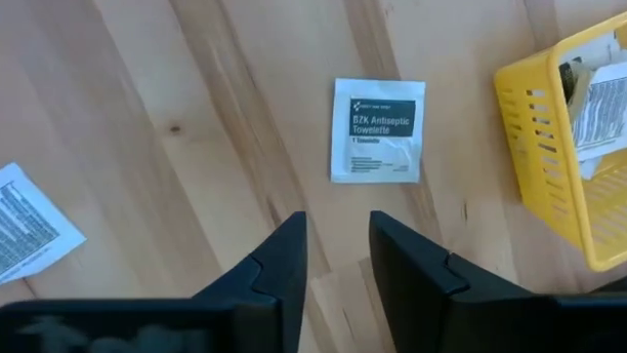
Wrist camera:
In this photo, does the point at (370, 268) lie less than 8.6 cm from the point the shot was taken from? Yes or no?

no

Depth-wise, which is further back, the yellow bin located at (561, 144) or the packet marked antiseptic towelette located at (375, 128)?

packet marked antiseptic towelette

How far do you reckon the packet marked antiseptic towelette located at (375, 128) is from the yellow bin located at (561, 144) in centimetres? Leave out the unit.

8.6

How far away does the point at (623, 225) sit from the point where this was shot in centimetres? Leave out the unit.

17.4

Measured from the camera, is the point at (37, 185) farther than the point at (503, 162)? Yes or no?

no

